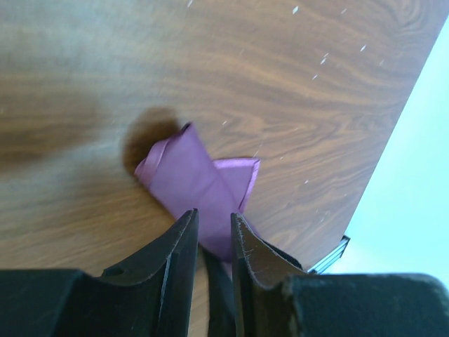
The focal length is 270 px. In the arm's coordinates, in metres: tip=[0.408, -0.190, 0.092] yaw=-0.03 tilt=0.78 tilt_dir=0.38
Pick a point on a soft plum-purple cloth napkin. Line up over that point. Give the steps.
Soft plum-purple cloth napkin: at (178, 172)
Going straight down, the gripper lands at: (156, 171)
Error right in the image: about 0.016 m
Error up in the image: about -0.007 m
Image right, in the arm's axes = (cos(yaw), sin(yaw)) = (cos(-0.03), sin(-0.03)) = (1.000, -0.030)
Image up, in the arm's axes = (-sin(yaw), cos(yaw)) = (0.030, 1.000)
Move = error right * image right + error up * image up = 0.016 * (1.000, -0.030) + (-0.007) * (0.030, 1.000) = (0.016, -0.007) m
New position = tip + move = (0.408, -0.190) + (0.016, -0.007) = (0.424, -0.197) m
Length of the move = sqrt(0.016^2 + (-0.007)^2) = 0.017 m
Lined up before the move (within 0.02 m)? 0.017 < 0.02, so yes
